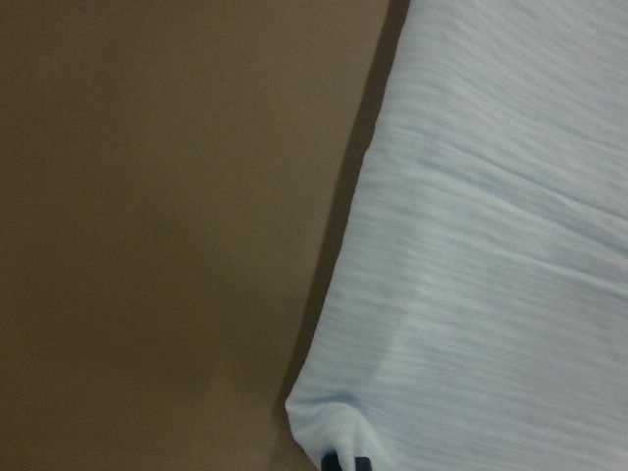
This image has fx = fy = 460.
Prompt: What's the distance to the spot at pixel (x=204, y=436) from the camera position? In millimeters, please. Use a full sentence.
Response: From the lens, the spot at pixel (x=204, y=436) is about 158mm away.

Prompt: Tell me the distance from the viewpoint to the spot at pixel (x=531, y=373). In millimeters, please. Use a full sentence.
Response: From where the picture was taken, the spot at pixel (x=531, y=373) is about 183mm away.

Prompt: what depth is the spot at pixel (x=335, y=85) at
In millimeters, please. Use a full sentence.
Response: The z-distance from the camera to the spot at pixel (x=335, y=85) is 172mm.

Prompt: Quick check: how far is the spot at pixel (x=531, y=373) from the spot at pixel (x=203, y=313)? In millimeters, please. Use a full sentence.
Response: A straight line from the spot at pixel (x=531, y=373) to the spot at pixel (x=203, y=313) would be 131mm long.

Prompt: How far does the spot at pixel (x=589, y=47) lie from the point of view of this shot? In millimeters, please. Use a full sentence.
Response: The distance from the camera to the spot at pixel (x=589, y=47) is 188mm.

Prompt: What distance is the spot at pixel (x=438, y=352) from the camera at? In millimeters, please. Use a full sentence.
Response: In camera coordinates, the spot at pixel (x=438, y=352) has a depth of 173mm.

Prompt: Quick check: how far is the spot at pixel (x=335, y=85) from the spot at pixel (x=302, y=78)? In millimeters, please. Use a full sentence.
Response: Measured in 3D, the distance from the spot at pixel (x=335, y=85) to the spot at pixel (x=302, y=78) is 12mm.

